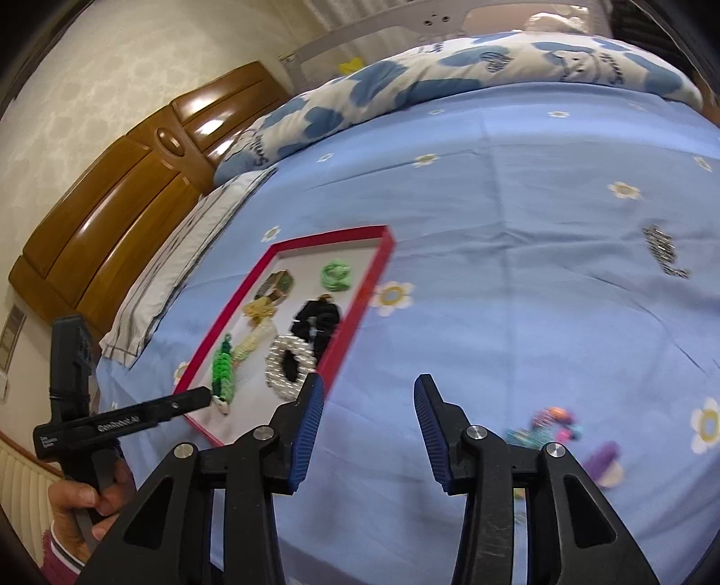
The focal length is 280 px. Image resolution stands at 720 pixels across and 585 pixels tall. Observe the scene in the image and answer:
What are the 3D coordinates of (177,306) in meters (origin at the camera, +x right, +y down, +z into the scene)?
(-0.434, -0.006, 0.532)

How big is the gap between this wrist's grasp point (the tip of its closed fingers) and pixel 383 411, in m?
0.085

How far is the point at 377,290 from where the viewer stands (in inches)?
11.40

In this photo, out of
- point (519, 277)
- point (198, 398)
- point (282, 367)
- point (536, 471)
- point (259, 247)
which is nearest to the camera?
point (536, 471)

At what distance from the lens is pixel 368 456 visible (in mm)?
182

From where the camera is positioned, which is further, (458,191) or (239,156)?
(239,156)

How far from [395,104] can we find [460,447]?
0.919m

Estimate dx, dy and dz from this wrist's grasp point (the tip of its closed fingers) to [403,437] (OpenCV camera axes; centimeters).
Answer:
(2.6, 5.5, 5.3)

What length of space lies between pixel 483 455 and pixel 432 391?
1.61 inches

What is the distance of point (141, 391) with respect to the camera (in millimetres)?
376

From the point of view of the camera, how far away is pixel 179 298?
1.817 ft

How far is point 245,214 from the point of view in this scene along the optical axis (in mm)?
680

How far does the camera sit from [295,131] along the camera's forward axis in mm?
790

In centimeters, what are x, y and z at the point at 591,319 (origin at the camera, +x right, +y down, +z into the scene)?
(17.8, 0.8, 16.6)

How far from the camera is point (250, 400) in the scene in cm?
26.1

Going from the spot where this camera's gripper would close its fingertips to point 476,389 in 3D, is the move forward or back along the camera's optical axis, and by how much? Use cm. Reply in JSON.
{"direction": "forward", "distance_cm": 5.3}

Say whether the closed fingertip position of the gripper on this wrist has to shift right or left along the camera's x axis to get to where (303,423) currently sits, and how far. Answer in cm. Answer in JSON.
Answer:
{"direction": "left", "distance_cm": 2.2}

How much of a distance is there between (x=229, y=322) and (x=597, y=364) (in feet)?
1.372

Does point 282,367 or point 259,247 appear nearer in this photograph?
point 282,367

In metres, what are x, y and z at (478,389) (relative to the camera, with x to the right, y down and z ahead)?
(0.080, 0.058, 0.181)

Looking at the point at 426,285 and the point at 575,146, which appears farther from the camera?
the point at 575,146

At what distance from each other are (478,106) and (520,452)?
0.739m

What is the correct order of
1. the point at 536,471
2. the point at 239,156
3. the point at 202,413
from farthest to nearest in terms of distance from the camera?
the point at 239,156 → the point at 202,413 → the point at 536,471

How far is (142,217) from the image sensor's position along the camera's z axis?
771 millimetres

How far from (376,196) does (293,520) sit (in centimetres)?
43.2

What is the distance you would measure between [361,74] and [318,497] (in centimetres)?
104.7

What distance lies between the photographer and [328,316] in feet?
0.859
